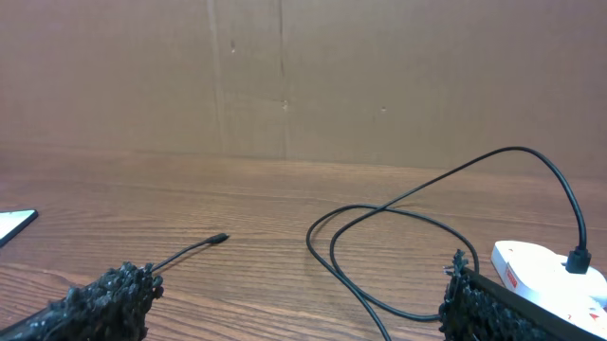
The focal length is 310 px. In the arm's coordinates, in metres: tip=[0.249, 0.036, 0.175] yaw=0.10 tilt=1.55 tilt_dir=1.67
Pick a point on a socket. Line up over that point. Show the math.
Socket: pixel (545, 270)
Going straight down, the gripper lands: below the image
Error right in the image ≈ 0.216 m
Error up in the image ≈ 0.139 m
Image right, in the arm's axes = (cos(yaw), sin(yaw)) = (cos(0.10), sin(0.10)) = (0.995, 0.100)
Image up, in the arm's axes = (-sin(yaw), cos(yaw)) = (-0.100, 0.995)
Move = error right × image right + error up × image up = 0.216 × (0.995, 0.100) + 0.139 × (-0.100, 0.995) = (0.201, 0.160) m
Goal = tip + move = (0.249, 0.036) + (0.201, 0.160) = (0.450, 0.196) m
Distance to move = √(0.201² + 0.160²) = 0.257 m
Lined up to begin with (within 0.02 m)? 0.257 ≥ 0.02, so no
